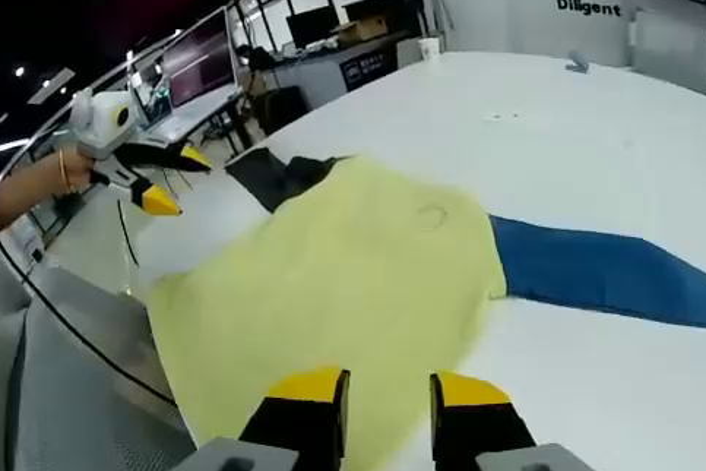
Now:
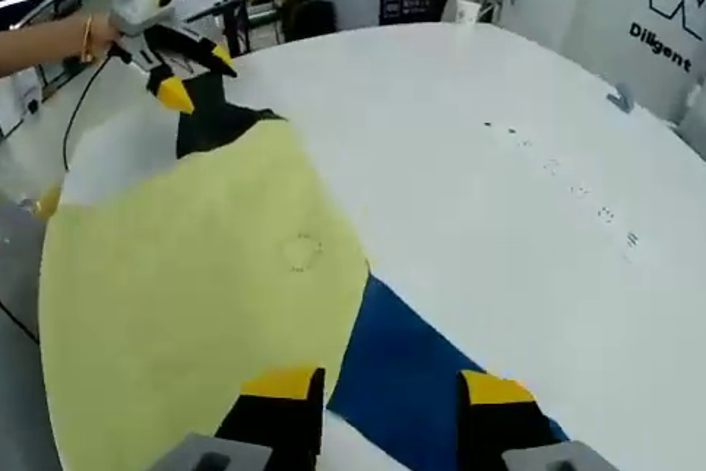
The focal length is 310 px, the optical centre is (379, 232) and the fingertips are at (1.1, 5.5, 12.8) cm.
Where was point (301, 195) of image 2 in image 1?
[404, 189]
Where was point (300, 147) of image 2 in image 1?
[381, 165]
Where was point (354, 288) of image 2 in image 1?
[484, 222]
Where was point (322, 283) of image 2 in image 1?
[457, 229]
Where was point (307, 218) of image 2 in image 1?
[418, 199]
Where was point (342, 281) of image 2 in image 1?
[475, 222]
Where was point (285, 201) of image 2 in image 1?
[396, 196]
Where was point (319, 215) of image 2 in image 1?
[428, 194]
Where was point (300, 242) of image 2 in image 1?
[422, 214]
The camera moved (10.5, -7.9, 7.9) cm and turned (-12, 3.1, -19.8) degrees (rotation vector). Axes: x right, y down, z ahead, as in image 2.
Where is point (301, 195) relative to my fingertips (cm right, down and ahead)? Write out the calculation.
Same point in image 1: (404, 189)
Lens distortion: small
Corrected for the turn = (404, 189) rotated by (12, -3.1, 19.8) degrees = (413, 130)
Parallax in x = 413 - 301 = 112 px
Pixels from centre = 413 - 379 = 34 px
Depth = (focal length × move right - pixels from centre × move ahead) / parallax = (310 × 10.5 - 34 × 7.9) / 112 = (3255 - 268.6) / 112 = 2986.4 / 112 = 26.7 cm
Right of the camera ≈ -6.9 cm
Down from the camera ≈ -3.3 cm
Offset = (right, down, depth) - fingertips = (-6.9, -3.3, 26.7) - (1.1, 5.5, 12.8) = (-8.0, -8.8, 13.9) cm
Between the fingers? no
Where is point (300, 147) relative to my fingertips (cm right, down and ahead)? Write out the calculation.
Same point in image 1: (381, 165)
Lens distortion: small
Corrected for the turn = (381, 165) rotated by (12, -3.1, 19.8) degrees = (400, 96)
Parallax in x = 400 - 300 = 100 px
Pixels from centre = 400 - 379 = 21 px
Depth = (focal length × move right - pixels from centre × move ahead) / parallax = (310 × 10.5 - 21 × 7.9) / 100 = (3255 - 165.9) / 100 = 3089.1 / 100 = 30.9 cm
Right of the camera ≈ -8.3 cm
Down from the camera ≈ -9.0 cm
Offset = (right, down, depth) - fingertips = (-8.3, -9.0, 30.9) - (1.1, 5.5, 12.8) = (-9.4, -14.5, 18.1) cm
Between the fingers? no
